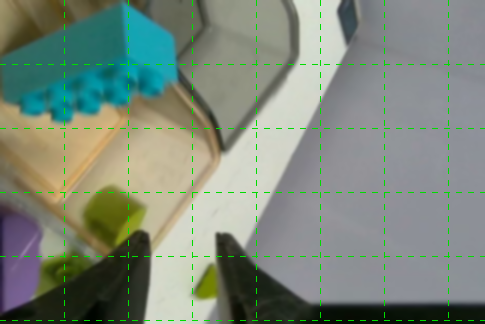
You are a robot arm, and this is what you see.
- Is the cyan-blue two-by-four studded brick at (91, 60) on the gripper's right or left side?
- Left
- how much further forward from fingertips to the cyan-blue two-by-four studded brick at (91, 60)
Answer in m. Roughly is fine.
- About 0.04 m
